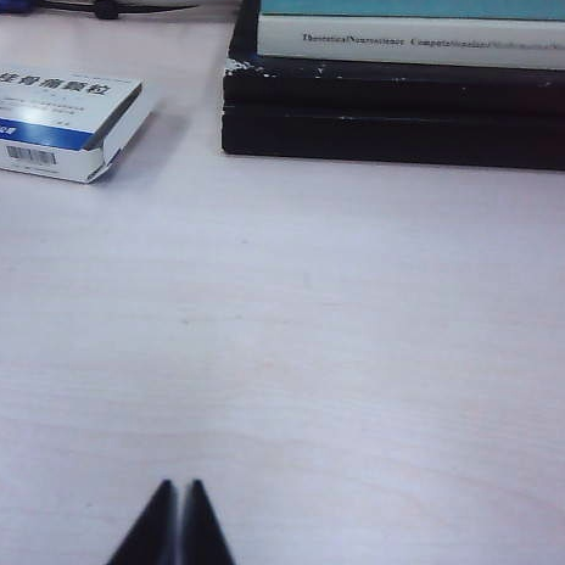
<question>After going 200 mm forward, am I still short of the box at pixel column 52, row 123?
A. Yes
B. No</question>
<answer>A. Yes</answer>
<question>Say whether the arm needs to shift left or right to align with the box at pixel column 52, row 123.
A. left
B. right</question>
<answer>A. left</answer>
